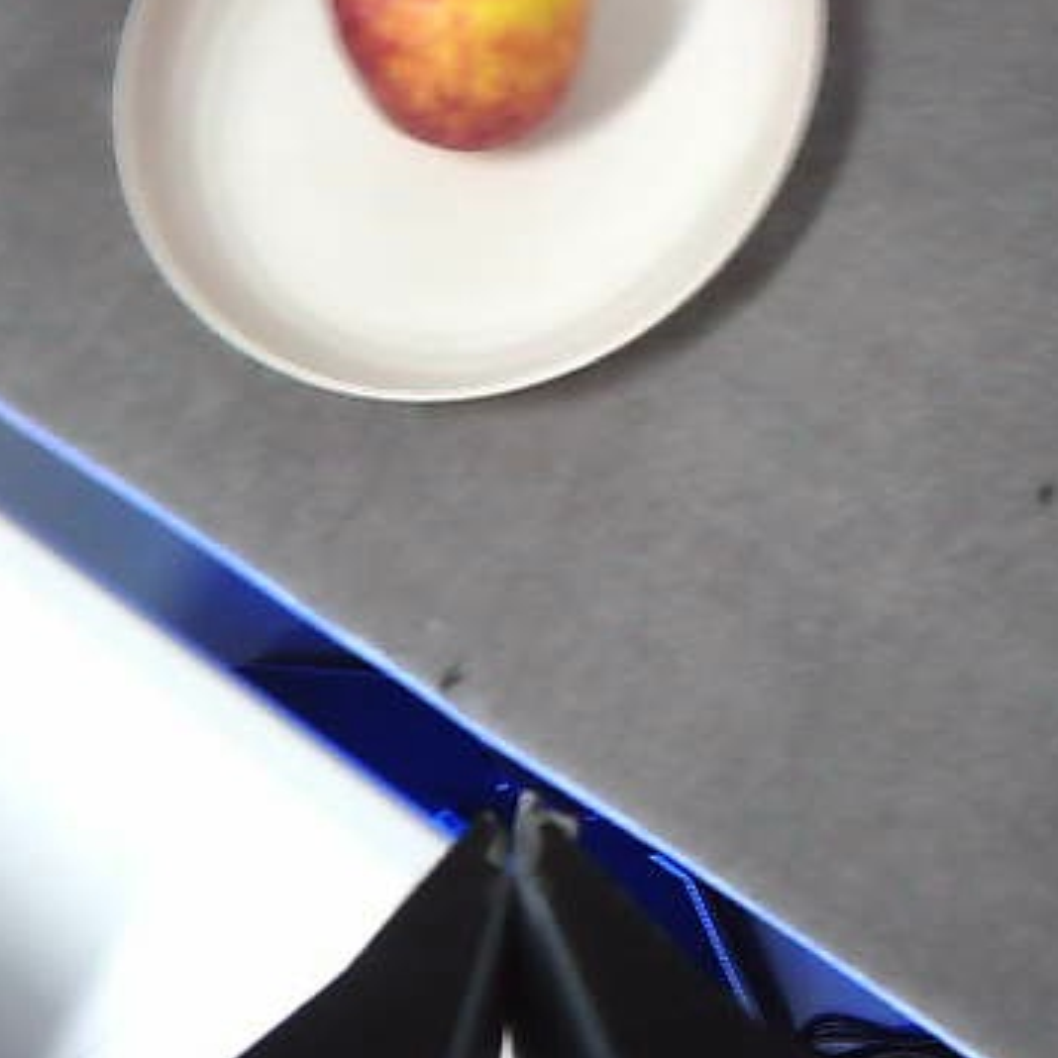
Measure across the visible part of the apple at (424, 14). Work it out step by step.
Physical size: about 6.5 cm
Endpoints: (334, 14), (586, 14)
Size in pixels = 586 - 334 = 252 px
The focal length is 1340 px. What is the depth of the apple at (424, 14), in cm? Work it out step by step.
Depth = focal length * physical size / size in pixels = 1340 * 6.5 / 252 = 34.6 cm
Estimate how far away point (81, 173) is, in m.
0.419
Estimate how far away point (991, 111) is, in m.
0.365
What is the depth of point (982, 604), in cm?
34.4
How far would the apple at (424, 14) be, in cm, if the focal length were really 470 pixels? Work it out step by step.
Depth = focal length * physical size / size in pixels = 470 * 6.5 / 252 = 12.1 cm
